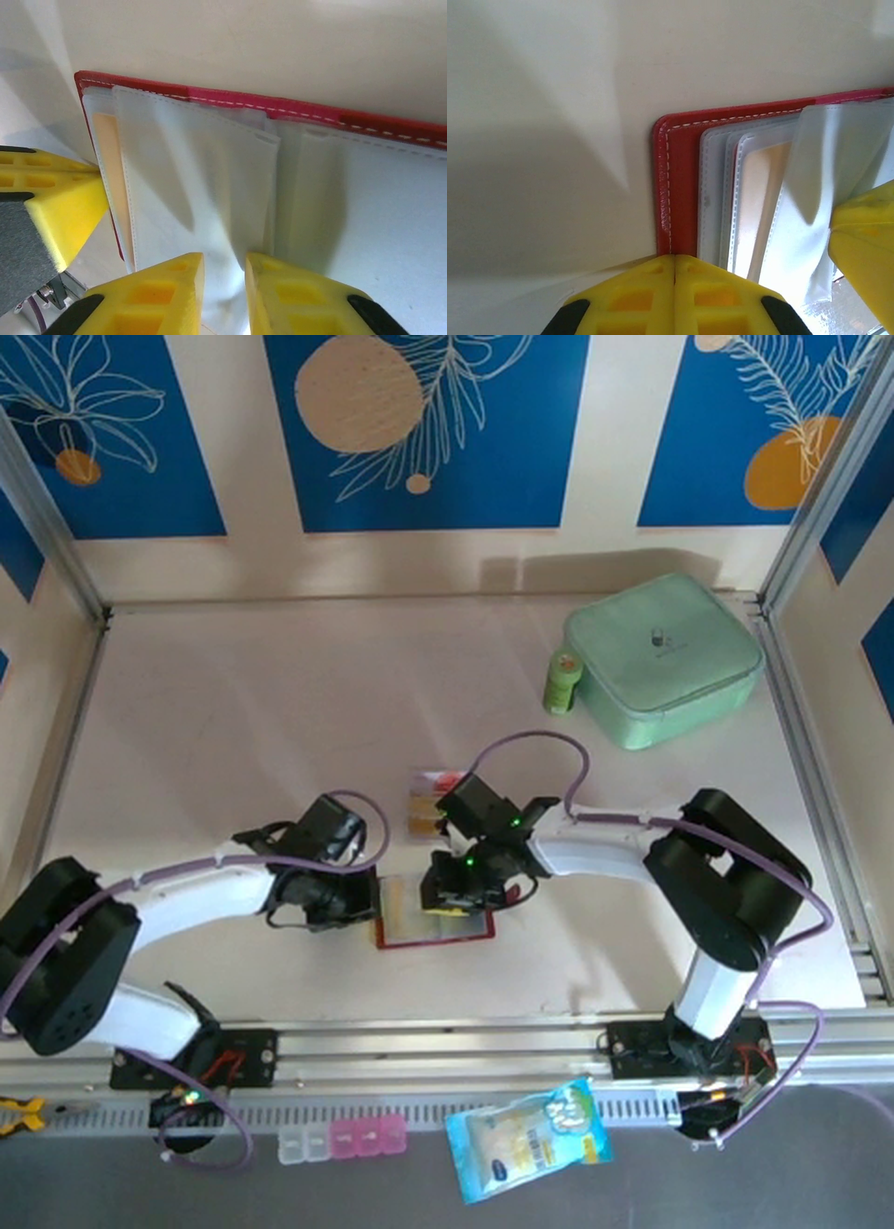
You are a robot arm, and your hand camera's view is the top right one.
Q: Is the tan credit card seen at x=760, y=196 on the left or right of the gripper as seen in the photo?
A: right
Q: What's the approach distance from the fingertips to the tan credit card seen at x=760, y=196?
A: approximately 1.4 cm
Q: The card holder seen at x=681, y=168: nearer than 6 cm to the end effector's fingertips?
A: yes
